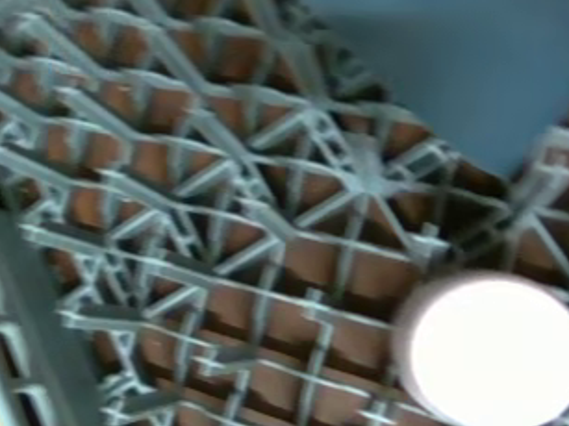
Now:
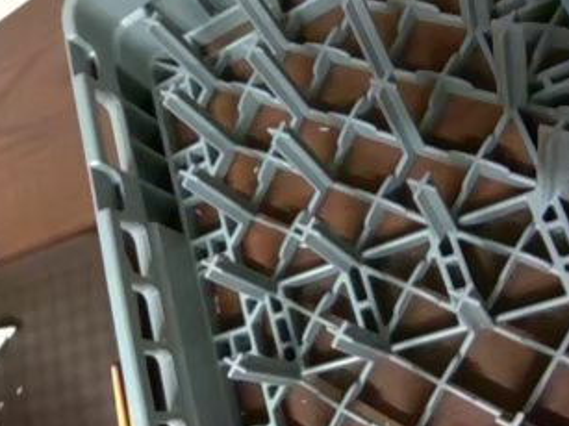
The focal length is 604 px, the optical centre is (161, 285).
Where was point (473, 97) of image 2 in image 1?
[241, 34]
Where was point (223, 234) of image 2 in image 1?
[50, 204]
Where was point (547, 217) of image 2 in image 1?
[320, 128]
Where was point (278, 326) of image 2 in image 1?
[118, 279]
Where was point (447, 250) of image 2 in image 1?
[247, 174]
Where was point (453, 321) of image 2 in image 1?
[263, 235]
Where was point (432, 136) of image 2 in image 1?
[215, 75]
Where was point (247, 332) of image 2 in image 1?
[90, 291]
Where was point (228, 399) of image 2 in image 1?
[86, 358]
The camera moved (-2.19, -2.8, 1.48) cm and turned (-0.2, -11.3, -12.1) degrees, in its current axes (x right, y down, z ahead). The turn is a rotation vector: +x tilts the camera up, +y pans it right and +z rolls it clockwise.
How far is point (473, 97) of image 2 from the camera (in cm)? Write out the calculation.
Same point in image 1: (241, 34)
Lens distortion: small
Corrected for the turn = (241, 34) rotated by (0.2, 11.3, 12.1) degrees = (422, 54)
Shift in x = 422 − 473 = -51 px
Pixels from centre = 422 − 161 = 261 px
Depth = (focal length × move right − pixels from centre × move ahead) ÷ shift = (604 × (-2.19) − 261 × 1.48) ÷ (-51) = (-1322.76 − 386.28) ÷ (-51) = -1709.04 ÷ (-51) = 33.5 cm
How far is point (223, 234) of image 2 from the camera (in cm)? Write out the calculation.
Same point in image 1: (50, 204)
Lens distortion: small
Corrected for the turn = (50, 204) rotated by (0.2, 11.3, 12.1) degrees = (189, 194)
Shift in y = 194 − 234 = -40 px
Pixels from centre = 194 − 285 = -91 px
Depth = (focal length × move down − pixels from centre × move ahead) ÷ shift = (604 × (-2.8) − (-91) × 1.48) ÷ (-40) = (-1691.2 − (-134.68)) ÷ (-40) = -1556.52 ÷ (-40) = 38.9 cm
